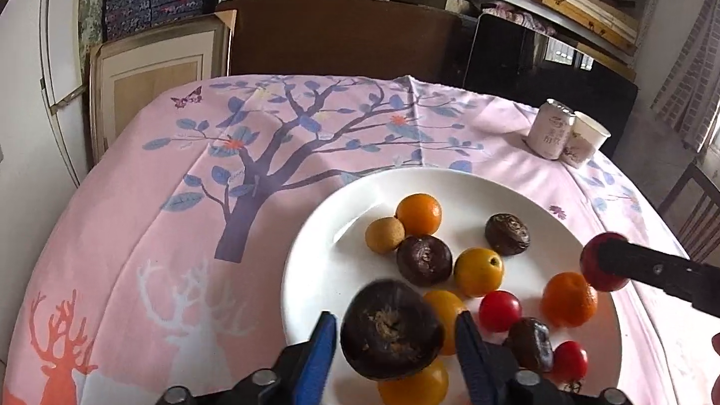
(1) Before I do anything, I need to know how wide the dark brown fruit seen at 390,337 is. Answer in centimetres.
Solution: approximately 3.8 cm
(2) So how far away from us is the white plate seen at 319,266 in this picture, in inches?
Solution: approximately 7.8 in
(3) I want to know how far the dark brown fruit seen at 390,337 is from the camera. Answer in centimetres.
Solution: approximately 10.6 cm
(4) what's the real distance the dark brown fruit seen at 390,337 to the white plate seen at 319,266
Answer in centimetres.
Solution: approximately 10.7 cm
